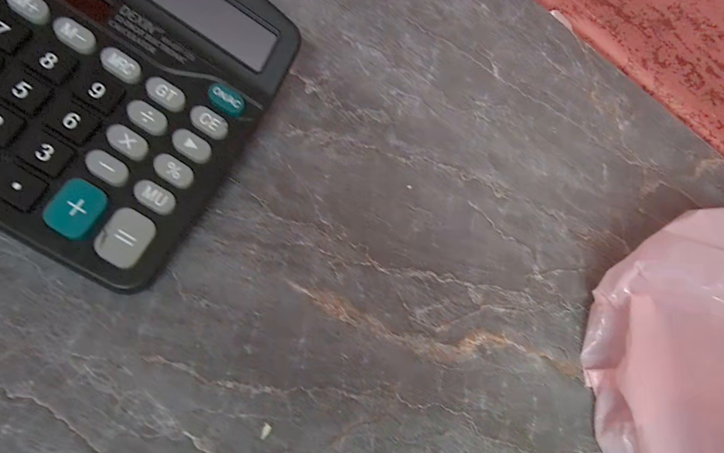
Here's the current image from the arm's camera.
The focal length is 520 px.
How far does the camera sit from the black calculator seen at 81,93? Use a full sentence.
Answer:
Relative to the camera, the black calculator seen at 81,93 sits at a depth of 24.4 centimeters.
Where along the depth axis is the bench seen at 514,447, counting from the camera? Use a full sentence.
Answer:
In camera coordinates, the bench seen at 514,447 has a depth of 25.2 centimeters.
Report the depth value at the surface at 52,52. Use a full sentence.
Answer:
Seen from the camera, the surface at 52,52 lies at a depth of 24.7 centimeters.
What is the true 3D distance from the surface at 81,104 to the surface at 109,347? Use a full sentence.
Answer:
A straight line from the surface at 81,104 to the surface at 109,347 would be 9.9 centimeters long.
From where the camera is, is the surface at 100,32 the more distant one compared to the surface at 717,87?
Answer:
nope
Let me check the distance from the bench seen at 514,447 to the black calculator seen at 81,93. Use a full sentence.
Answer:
A string stretched from the bench seen at 514,447 to the black calculator seen at 81,93 would measure 25.3 centimeters.
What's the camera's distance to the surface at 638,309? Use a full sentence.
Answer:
The camera is separated from the surface at 638,309 by 27.5 centimeters.
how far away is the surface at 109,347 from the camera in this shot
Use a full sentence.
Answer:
In camera coordinates, the surface at 109,347 has a depth of 22.1 centimeters.
